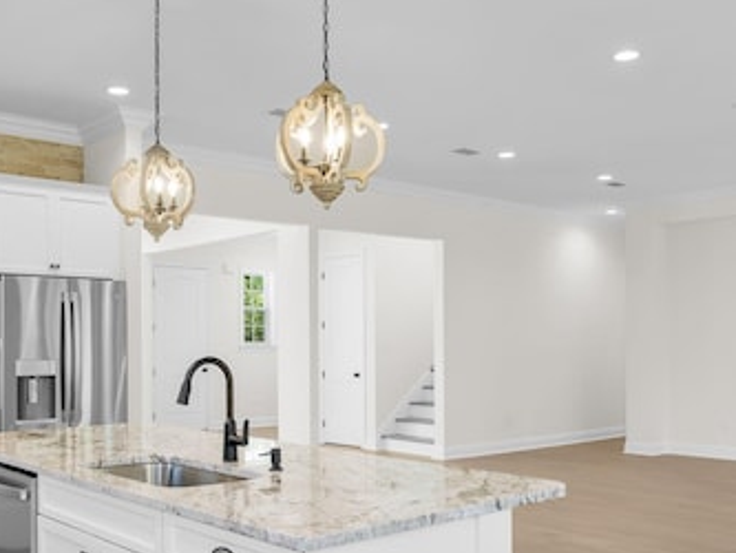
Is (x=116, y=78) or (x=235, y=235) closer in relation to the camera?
(x=116, y=78)

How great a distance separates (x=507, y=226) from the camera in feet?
33.3

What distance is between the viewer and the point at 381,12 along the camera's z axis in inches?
173

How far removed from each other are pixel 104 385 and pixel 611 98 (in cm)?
395

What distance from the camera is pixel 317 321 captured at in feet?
25.9

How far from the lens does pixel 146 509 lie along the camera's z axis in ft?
7.84

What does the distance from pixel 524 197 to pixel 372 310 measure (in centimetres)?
215

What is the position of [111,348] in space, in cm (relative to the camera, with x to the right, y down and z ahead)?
(-176, 49, 572)

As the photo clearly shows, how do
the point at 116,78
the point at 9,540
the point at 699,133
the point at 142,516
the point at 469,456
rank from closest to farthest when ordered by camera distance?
1. the point at 142,516
2. the point at 9,540
3. the point at 116,78
4. the point at 699,133
5. the point at 469,456

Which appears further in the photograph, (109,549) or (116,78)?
(116,78)

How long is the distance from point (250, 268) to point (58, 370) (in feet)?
22.7

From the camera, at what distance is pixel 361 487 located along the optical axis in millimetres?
2455

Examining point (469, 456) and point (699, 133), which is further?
point (469, 456)

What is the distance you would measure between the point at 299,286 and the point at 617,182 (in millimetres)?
3495

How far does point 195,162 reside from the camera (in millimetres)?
7037

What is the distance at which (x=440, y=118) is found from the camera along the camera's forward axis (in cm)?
641

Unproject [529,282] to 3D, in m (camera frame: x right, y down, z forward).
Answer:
(1.92, 0.08, 10.36)

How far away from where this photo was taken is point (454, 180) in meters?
8.82

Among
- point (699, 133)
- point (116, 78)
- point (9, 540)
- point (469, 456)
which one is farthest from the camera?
point (469, 456)

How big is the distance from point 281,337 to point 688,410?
15.6 ft

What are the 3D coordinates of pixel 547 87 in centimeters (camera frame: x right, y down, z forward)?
(115, -121, 573)

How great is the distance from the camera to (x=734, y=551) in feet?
17.4

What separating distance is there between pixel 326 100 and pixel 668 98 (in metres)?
3.82
